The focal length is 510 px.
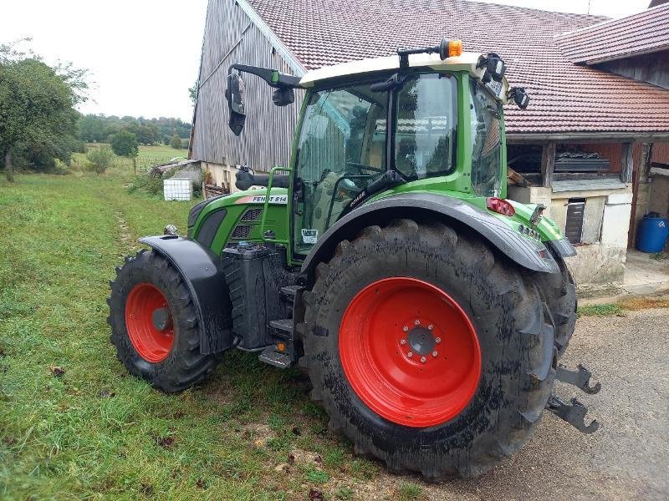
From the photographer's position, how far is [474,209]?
2.78 metres

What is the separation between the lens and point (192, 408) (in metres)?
3.58

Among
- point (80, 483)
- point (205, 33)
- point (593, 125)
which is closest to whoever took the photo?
point (80, 483)

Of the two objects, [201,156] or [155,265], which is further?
[201,156]

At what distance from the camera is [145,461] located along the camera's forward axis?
2814 millimetres

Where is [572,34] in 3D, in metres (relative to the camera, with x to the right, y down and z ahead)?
(6.12, -5.56, 13.06)

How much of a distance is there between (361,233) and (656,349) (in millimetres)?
4243

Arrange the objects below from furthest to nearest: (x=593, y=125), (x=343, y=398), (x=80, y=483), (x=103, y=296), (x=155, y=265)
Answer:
(x=593, y=125)
(x=103, y=296)
(x=155, y=265)
(x=343, y=398)
(x=80, y=483)

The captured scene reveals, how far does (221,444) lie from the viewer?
10.4 feet

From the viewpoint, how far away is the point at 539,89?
359 inches

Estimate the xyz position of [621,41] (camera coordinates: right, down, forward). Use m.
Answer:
(6.21, -4.53, 10.97)

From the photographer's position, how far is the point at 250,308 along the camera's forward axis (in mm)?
3537

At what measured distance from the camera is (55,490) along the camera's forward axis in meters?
2.31

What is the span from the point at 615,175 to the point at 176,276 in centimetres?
779

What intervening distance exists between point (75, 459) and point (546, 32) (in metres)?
15.1

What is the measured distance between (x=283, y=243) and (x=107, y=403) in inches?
65.3

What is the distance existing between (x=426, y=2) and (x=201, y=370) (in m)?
14.5

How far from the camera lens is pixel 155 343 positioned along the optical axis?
409 centimetres

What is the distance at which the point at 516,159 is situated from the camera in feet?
26.9

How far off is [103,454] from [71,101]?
82.0 ft

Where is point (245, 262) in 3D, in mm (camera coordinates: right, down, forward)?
(-623, 85, 3549)

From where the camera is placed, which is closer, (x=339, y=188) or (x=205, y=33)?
(x=339, y=188)

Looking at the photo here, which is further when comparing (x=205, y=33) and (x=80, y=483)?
(x=205, y=33)
